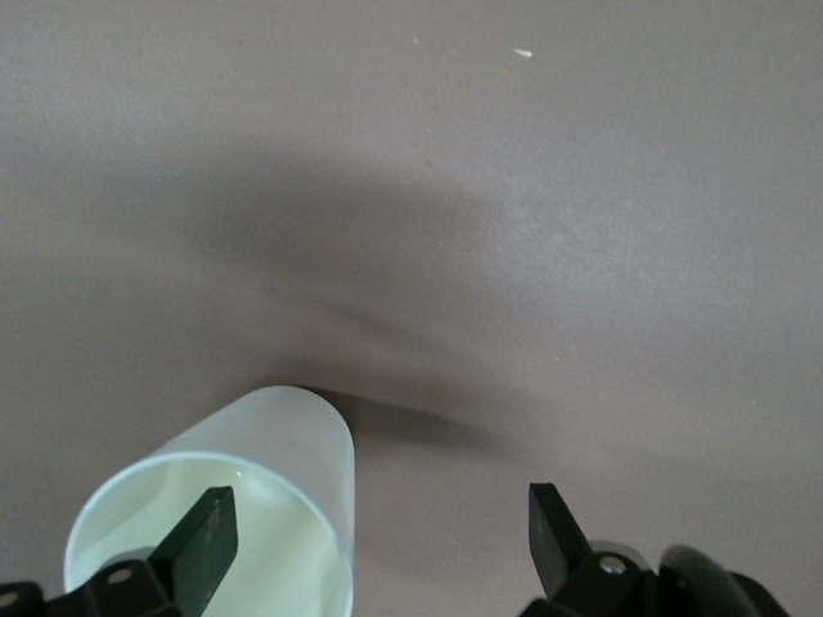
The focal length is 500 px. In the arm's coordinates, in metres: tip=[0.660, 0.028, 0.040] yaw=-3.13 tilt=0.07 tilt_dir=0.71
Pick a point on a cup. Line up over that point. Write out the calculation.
Cup: pixel (278, 446)
Spot straight below the gripper: (392, 439)
Gap right in the image ≈ -0.026 m
Gap up in the image ≈ 0.025 m
Image right, in the arm's axes = (cos(yaw), sin(yaw)) = (cos(-3.13), sin(-3.13)) = (-1.000, -0.012)
Image up, in the arm's axes = (-sin(yaw), cos(yaw)) = (0.012, -1.000)
Move = gap right · image right + gap up · image up = -0.026 · (-1.000, -0.012) + 0.025 · (0.012, -1.000) = (0.026, -0.025) m
New position = tip + move = (0.660, 0.028) + (0.026, -0.025) = (0.686, 0.003) m
Length of the move = √(0.026² + (-0.025)²) = 0.036 m
Lined up already (within 0.02 m)? 0.036 ≥ 0.02, so no
